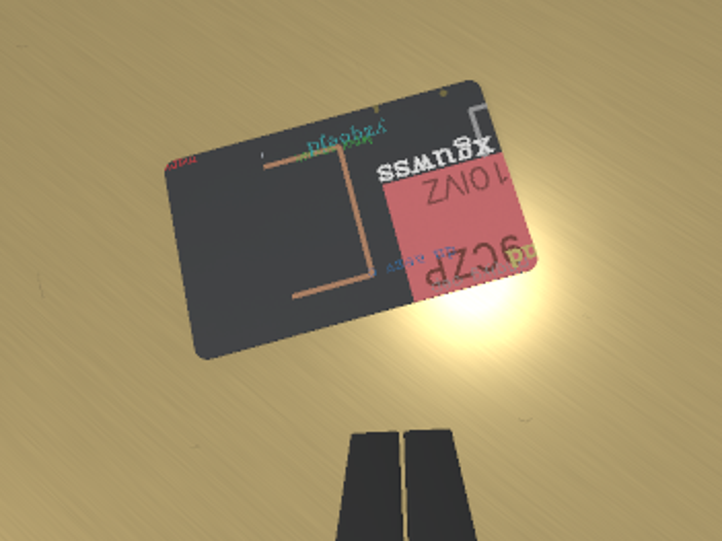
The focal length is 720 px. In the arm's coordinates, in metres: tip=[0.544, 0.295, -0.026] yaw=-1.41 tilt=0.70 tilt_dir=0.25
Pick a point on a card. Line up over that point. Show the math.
Card: pixel (344, 219)
Going straight down, the gripper lands at: (422, 477)
Gap right in the image ~ -0.016 m
Gap up in the image ~ 0.062 m
Image right, in the arm's axes = (cos(yaw), sin(yaw)) = (cos(-1.41), sin(-1.41)) = (0.160, -0.987)
Image up, in the arm's axes = (-sin(yaw), cos(yaw)) = (0.987, 0.160)
Move = gap right * image right + gap up * image up = -0.016 * (0.160, -0.987) + 0.062 * (0.987, 0.160) = (0.059, 0.026) m
Goal = tip + move = (0.544, 0.295) + (0.059, 0.026) = (0.603, 0.321) m
Distance to move = sqrt(0.059**2 + 0.026**2) = 0.064 m
Lined up to begin with (within 0.02 m)? 0.064 >= 0.02, so no
